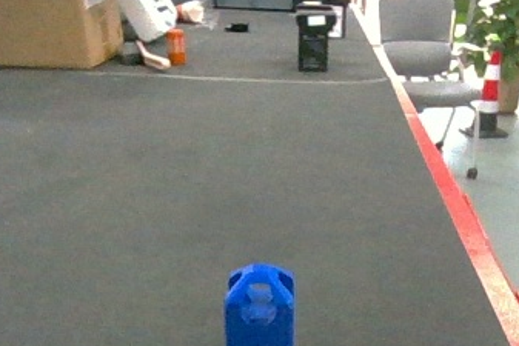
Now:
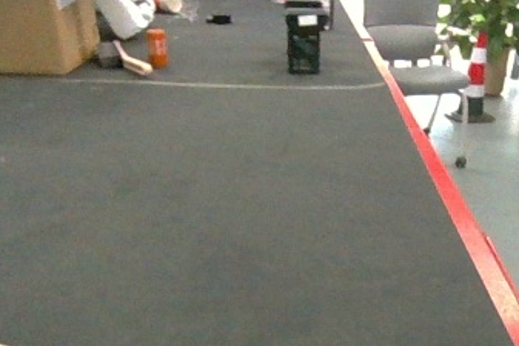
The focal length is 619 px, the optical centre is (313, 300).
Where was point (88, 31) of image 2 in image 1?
[113, 31]
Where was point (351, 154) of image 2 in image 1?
[348, 132]
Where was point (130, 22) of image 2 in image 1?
[152, 26]
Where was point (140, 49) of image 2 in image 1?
[161, 50]
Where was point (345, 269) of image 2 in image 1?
[331, 216]
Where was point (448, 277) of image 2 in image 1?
[424, 224]
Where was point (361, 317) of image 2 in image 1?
[340, 250]
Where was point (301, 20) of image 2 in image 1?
[310, 21]
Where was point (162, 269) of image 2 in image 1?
[165, 212]
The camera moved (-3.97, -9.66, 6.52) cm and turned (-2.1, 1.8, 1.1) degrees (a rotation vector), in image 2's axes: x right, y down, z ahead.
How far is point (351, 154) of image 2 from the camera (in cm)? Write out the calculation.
Same point in image 1: (348, 132)
Lens distortion: small
With the camera's turn undone = (348, 132) rotated by (2.1, -1.8, -1.1) degrees = (325, 107)
Shift in y = 107 - 154 = -47 px
Pixels from centre = 107 - 300 = -193 px
Depth = (focal length * move down - pixels from centre * move ahead) / shift = (619 * (-9.66) - (-193) * 6.52) / (-47) = (-5979.54 - (-1258.36)) / (-47) = -4721.18 / (-47) = 100.5 cm
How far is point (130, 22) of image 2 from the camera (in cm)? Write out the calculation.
Same point in image 1: (152, 26)
Lens distortion: small
With the camera's turn undone = (152, 26) rotated by (2.1, -1.8, -1.1) degrees = (122, -1)
Shift in y = -1 - 22 = -23 px
Pixels from centre = -1 - 300 = -301 px
Depth = (focal length * move down - pixels from centre * move ahead) / shift = (619 * (-9.66) - (-301) * 6.52) / (-23) = (-5979.54 - (-1962.52)) / (-23) = -4017.02 / (-23) = 174.7 cm
